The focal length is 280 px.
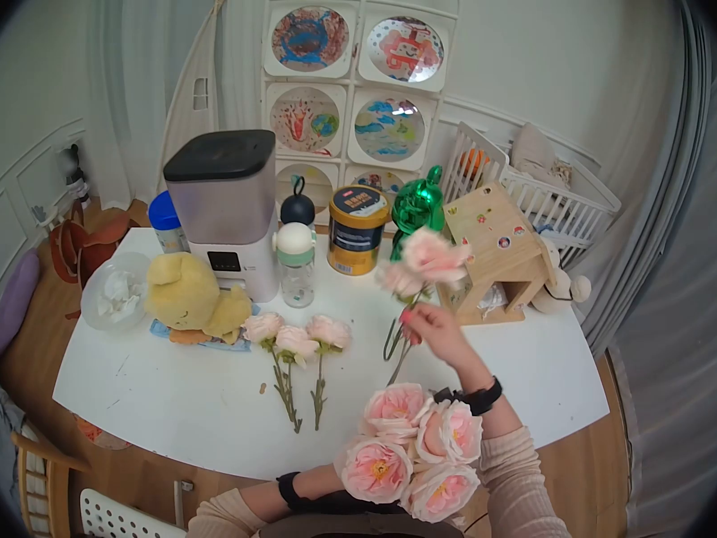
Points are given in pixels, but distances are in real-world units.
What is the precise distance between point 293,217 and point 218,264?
7.20 inches

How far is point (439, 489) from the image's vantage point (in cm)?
20.6

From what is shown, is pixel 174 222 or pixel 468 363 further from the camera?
pixel 174 222

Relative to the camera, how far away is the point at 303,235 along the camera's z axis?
468mm

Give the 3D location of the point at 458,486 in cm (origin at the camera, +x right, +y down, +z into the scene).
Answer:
(10.3, 22.6, 20.6)

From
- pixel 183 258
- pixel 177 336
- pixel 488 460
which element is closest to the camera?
pixel 488 460

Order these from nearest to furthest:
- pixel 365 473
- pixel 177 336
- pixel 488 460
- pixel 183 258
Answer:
pixel 365 473 < pixel 488 460 < pixel 183 258 < pixel 177 336

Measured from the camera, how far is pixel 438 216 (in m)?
0.544

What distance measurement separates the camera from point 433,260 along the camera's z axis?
0.304m

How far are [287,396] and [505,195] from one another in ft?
1.947

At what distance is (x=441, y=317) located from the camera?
0.354 meters

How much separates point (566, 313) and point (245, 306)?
81.7 cm

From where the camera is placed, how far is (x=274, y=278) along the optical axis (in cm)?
55.7

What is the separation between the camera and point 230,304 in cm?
45.7

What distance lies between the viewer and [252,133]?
42.4 centimetres

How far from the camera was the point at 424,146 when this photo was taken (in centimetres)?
147.9

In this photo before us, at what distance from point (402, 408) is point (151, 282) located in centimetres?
40.3

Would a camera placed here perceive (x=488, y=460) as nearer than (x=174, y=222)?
Yes

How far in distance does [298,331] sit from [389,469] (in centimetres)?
29.7

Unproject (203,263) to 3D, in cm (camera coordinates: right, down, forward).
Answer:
(-27.0, -0.9, 42.7)

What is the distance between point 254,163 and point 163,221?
0.862 feet

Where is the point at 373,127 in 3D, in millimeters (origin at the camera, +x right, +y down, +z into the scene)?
(86, -800, 1419)

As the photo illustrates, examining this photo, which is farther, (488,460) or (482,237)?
(482,237)
